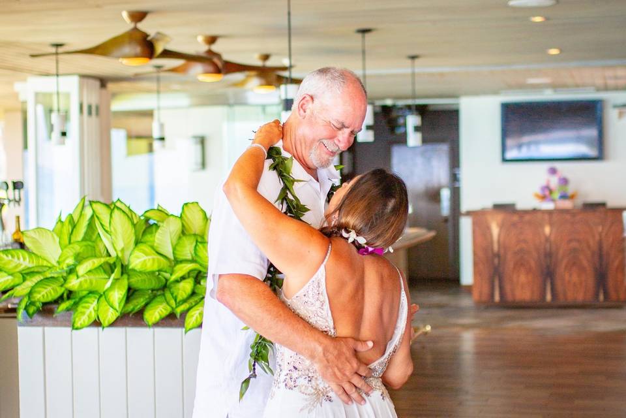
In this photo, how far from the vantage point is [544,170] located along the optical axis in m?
11.8

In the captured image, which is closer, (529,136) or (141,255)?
(141,255)

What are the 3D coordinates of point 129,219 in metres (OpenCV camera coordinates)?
(-0.63, 0.03, 2.89)

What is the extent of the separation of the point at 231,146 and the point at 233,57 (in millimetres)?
3621

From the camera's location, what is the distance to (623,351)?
7254 mm

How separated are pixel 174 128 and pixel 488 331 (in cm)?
630

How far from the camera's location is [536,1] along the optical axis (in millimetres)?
6133

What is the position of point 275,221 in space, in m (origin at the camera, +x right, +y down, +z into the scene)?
(-0.08, 0.03, 1.79)

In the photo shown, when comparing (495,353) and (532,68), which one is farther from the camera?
(532,68)

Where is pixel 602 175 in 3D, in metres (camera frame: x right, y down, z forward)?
(3.99, -0.46, 11.59)

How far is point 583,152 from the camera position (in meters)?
11.6

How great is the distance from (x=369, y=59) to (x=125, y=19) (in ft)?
9.94

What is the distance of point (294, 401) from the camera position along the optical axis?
1862mm

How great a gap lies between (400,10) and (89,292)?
13.9ft

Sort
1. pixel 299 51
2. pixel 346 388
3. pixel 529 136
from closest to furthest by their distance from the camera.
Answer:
pixel 346 388 → pixel 299 51 → pixel 529 136

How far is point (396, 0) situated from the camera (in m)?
6.11

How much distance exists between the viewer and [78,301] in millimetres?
2891

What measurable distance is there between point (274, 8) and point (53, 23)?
1.91 metres

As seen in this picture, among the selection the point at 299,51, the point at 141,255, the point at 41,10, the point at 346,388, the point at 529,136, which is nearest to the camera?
the point at 346,388

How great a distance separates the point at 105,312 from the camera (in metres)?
2.81

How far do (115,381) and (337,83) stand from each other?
147 cm

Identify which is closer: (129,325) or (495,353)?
(129,325)

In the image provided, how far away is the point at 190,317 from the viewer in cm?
277
